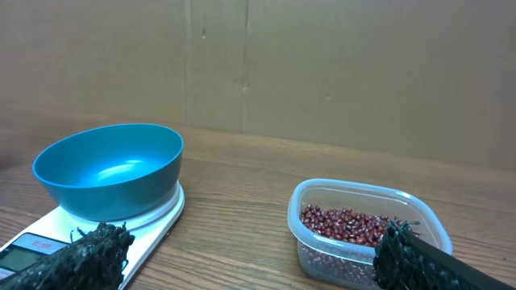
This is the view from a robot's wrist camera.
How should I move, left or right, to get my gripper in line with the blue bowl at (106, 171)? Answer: left
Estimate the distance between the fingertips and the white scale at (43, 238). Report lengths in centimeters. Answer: 32.4 centimeters
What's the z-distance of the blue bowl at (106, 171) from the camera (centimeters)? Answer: 38.4 centimeters
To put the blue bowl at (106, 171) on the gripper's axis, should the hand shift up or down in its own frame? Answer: down
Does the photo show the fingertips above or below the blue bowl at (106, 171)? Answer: below
